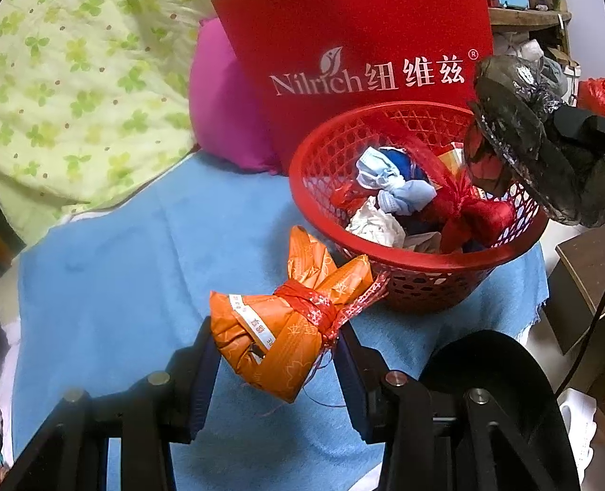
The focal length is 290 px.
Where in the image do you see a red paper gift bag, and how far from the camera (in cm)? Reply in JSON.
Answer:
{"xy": [364, 48], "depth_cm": 26.2}

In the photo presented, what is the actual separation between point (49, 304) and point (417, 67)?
843 mm

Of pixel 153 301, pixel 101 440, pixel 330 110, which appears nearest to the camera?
pixel 101 440

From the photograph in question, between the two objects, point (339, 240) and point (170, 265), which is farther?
point (170, 265)

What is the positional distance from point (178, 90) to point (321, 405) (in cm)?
100.1

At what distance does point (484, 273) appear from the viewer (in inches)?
7.55

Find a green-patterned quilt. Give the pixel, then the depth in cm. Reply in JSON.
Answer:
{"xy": [75, 57], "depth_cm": 61.3}

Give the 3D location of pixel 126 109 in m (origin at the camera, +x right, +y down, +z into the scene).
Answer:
(-0.596, -0.480, 0.788)

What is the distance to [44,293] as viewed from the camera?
0.507 metres

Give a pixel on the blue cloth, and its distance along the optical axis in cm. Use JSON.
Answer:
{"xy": [132, 284], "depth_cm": 43.3}

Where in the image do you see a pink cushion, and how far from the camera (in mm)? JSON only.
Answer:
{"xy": [222, 114], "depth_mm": 491}

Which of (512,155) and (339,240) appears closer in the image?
(512,155)

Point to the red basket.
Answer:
(369, 251)

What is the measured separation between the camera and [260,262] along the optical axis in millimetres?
382

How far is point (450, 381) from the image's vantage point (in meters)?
0.223

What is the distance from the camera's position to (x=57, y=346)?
15.19 inches

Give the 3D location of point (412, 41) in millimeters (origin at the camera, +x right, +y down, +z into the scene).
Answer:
(127, -223, 245)

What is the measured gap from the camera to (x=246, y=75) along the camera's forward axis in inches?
14.15

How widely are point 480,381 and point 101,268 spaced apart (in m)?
0.669

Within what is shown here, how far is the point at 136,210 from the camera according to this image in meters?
0.628

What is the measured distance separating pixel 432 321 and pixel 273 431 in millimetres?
186

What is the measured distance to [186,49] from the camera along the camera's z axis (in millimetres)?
674
